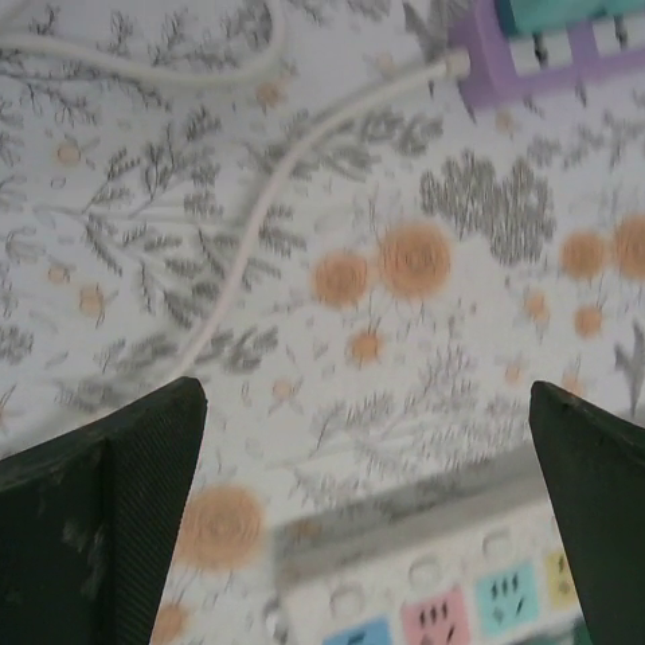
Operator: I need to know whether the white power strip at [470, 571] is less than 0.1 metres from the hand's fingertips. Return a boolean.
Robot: false
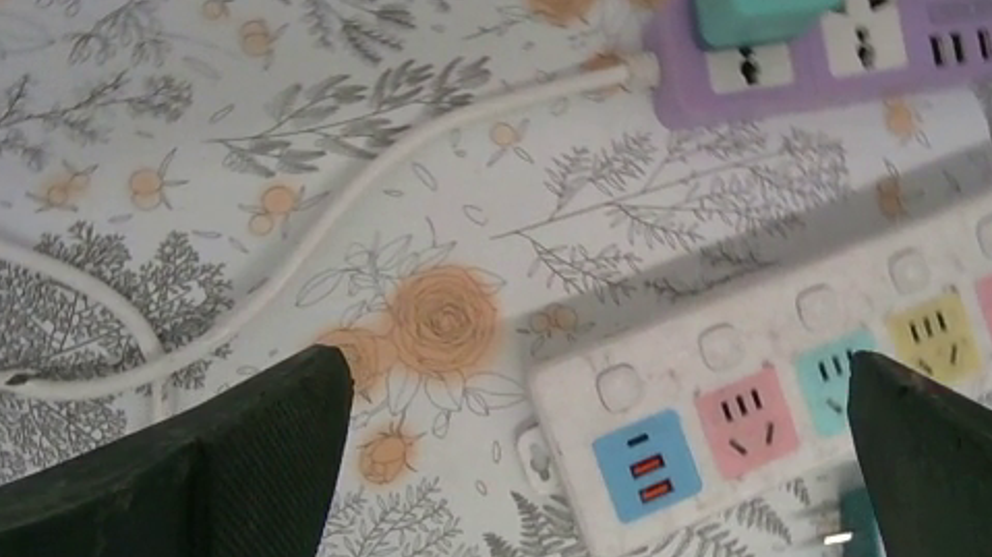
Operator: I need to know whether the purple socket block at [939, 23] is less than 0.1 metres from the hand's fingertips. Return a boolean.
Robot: false
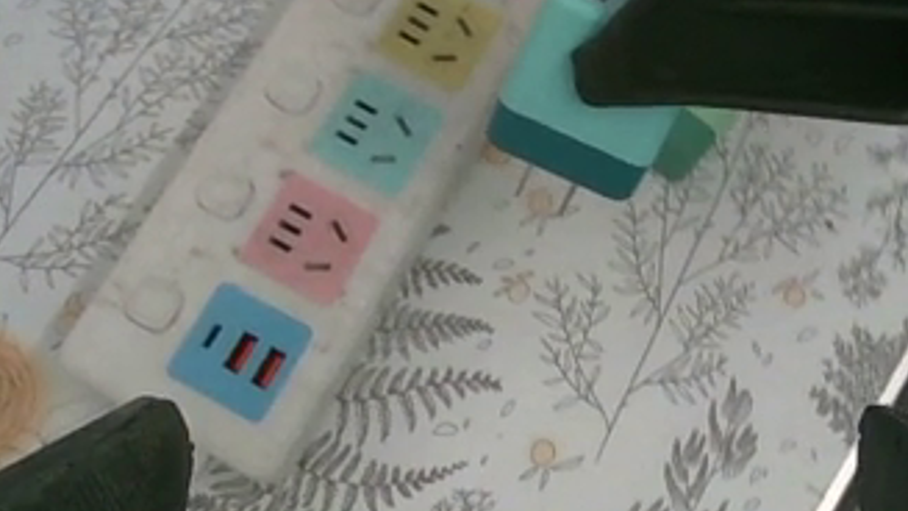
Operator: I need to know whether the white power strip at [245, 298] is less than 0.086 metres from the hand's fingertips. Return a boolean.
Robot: false
